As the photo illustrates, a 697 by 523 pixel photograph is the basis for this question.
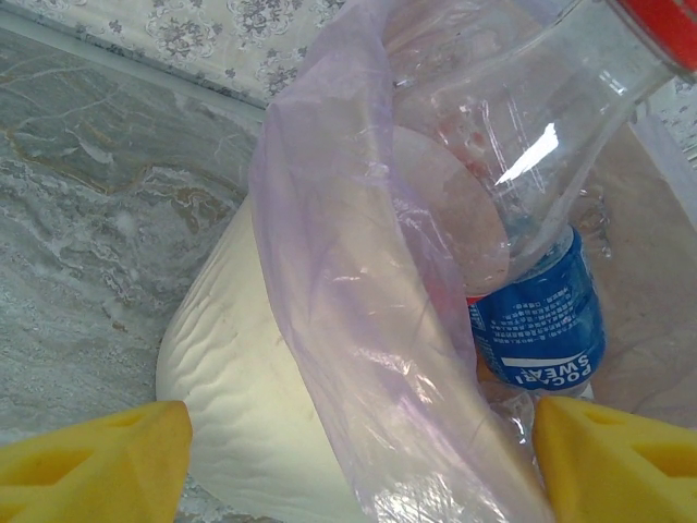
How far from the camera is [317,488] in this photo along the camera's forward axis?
0.17 meters

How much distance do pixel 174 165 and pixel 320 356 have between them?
377mm

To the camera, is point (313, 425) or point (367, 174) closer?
point (367, 174)

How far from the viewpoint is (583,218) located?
28.2 cm

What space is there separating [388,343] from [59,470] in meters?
0.06

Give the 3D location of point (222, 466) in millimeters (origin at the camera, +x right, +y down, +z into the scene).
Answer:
(-72, 113, 234)

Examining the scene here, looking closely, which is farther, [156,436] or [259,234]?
[259,234]

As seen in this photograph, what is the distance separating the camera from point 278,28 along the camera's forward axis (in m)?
0.44

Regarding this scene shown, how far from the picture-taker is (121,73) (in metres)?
0.42

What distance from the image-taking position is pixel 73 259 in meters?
0.33

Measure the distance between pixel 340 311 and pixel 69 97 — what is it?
41.1 cm

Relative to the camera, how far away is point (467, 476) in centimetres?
8.1

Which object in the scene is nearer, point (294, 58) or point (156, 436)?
point (156, 436)

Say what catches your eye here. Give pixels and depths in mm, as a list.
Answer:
- translucent pinkish liner bag (349, 274): 88 mm

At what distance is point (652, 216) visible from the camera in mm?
262

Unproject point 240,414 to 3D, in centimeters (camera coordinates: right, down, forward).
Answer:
(-4.9, 6.5, 18.2)

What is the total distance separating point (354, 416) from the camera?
0.284 feet

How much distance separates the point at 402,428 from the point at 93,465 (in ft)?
0.17
